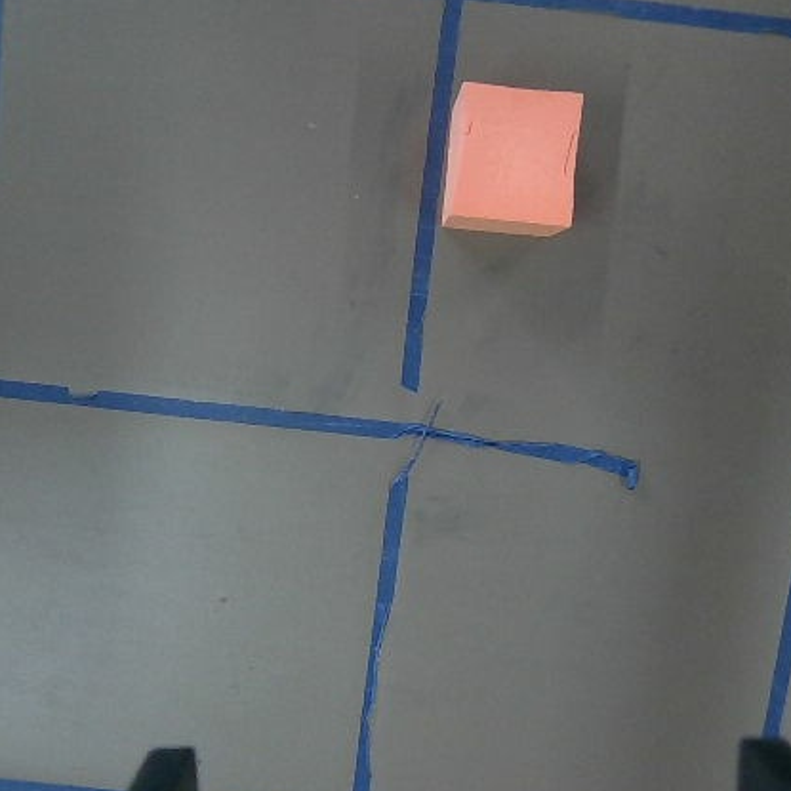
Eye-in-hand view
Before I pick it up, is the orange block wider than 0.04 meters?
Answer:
Yes.
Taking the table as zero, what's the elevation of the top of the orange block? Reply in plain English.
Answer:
The top of the orange block is 0.060 meters above the table.
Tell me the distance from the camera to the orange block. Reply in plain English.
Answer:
The orange block sits 0.425 meters from the camera.
